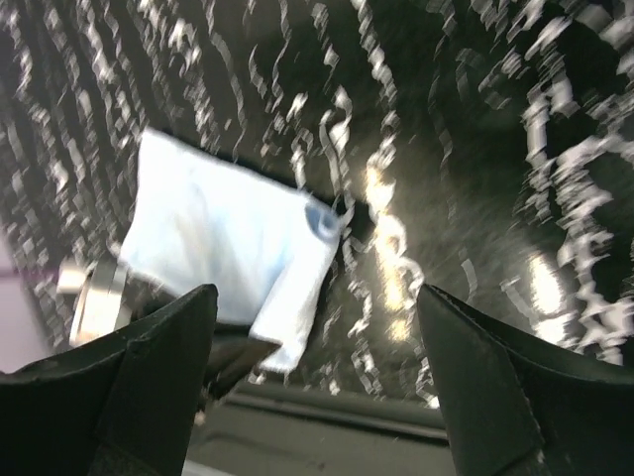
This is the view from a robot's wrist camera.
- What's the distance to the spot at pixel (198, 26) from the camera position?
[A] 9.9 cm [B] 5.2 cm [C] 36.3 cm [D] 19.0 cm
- [C]
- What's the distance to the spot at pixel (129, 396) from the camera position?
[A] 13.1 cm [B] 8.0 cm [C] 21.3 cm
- [B]
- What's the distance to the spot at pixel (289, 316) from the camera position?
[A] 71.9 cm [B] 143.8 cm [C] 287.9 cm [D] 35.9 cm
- [D]
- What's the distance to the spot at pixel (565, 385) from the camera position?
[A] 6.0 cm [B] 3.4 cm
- [A]
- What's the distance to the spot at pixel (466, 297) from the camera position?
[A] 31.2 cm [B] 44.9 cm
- [A]
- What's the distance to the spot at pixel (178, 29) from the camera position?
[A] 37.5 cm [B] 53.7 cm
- [A]
